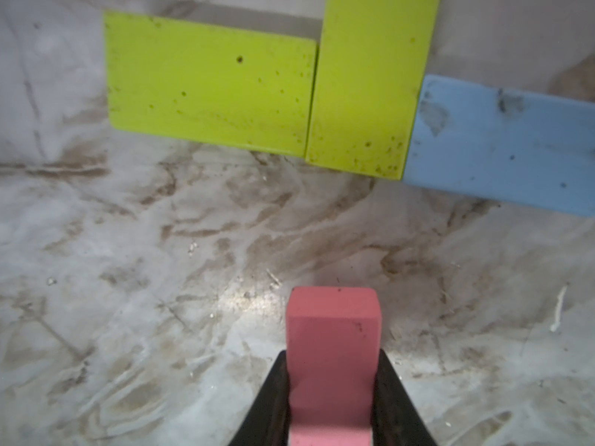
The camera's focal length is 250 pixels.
Lengthwise, the side lime green brick located at x=202, y=82 comes in at around 0.059 m.
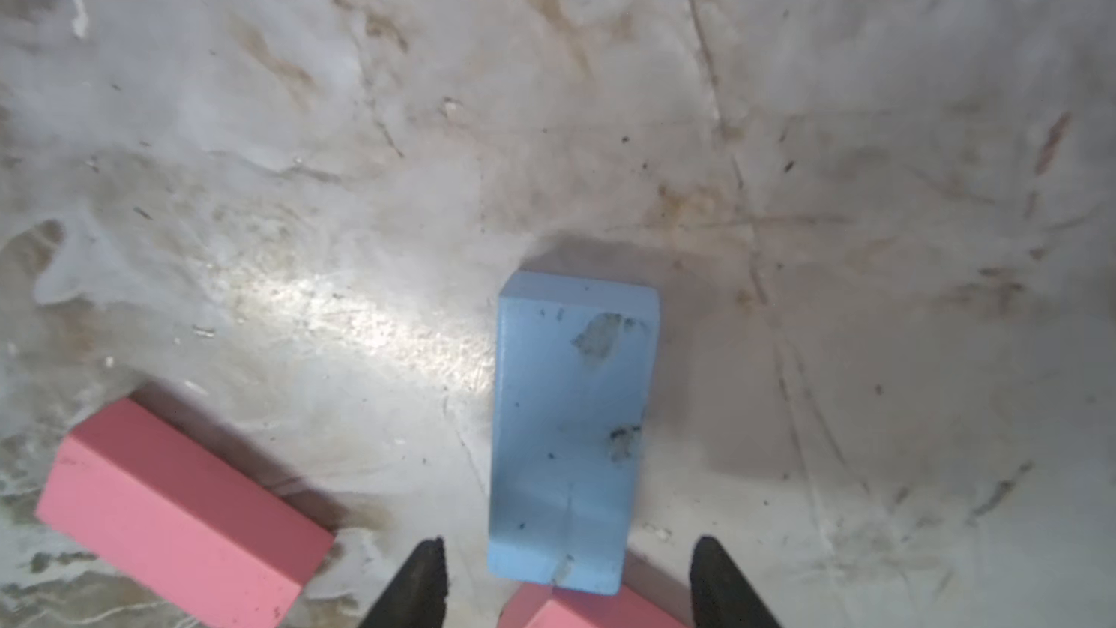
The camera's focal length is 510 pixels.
Lengthwise, the pink brick located at x=153, y=503 comes in at around 0.060 m.
